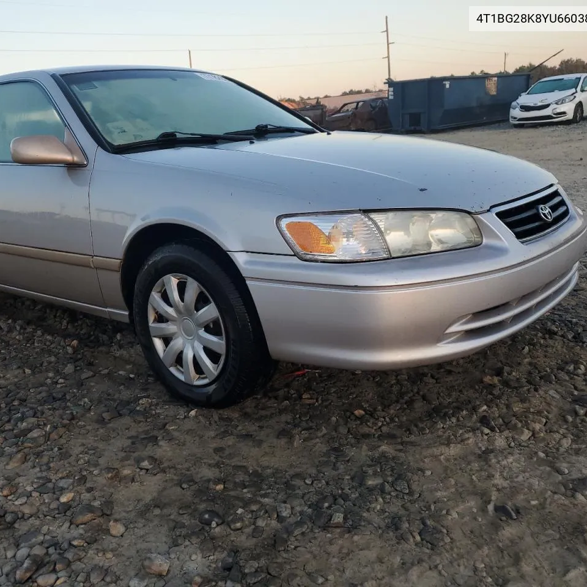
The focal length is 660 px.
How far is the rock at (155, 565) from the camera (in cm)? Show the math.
Endpoints: (143, 565), (170, 565)
Real span ≈ 7.8 cm
Span in pixels = 170 - 143 = 27 px
Depth = focal length * real span / span in pixels = 660 * 7.8 / 27 = 190.7 cm
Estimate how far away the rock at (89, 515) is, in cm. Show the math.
Endpoints: (71, 521), (101, 509)
Real span ≈ 10.5 cm
Span in pixels = sqrt((101 - 71)^2 + (521 - 509)^2) = 32 px
Depth = focal length * real span / span in pixels = 660 * 10.5 / 32 = 216.6 cm
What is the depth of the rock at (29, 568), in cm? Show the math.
Endpoints: (38, 556), (16, 582)
Real span ≈ 9.8 cm
Span in pixels = sqrt((38 - 16)^2 + (582 - 556)^2) = 34 px
Depth = focal length * real span / span in pixels = 660 * 9.8 / 34 = 190.2 cm
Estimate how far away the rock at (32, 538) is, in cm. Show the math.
Endpoints: (18, 546), (43, 534)
Real span ≈ 8.7 cm
Span in pixels = sqrt((43 - 18)^2 + (546 - 534)^2) = 28 px
Depth = focal length * real span / span in pixels = 660 * 8.7 / 28 = 205.1 cm
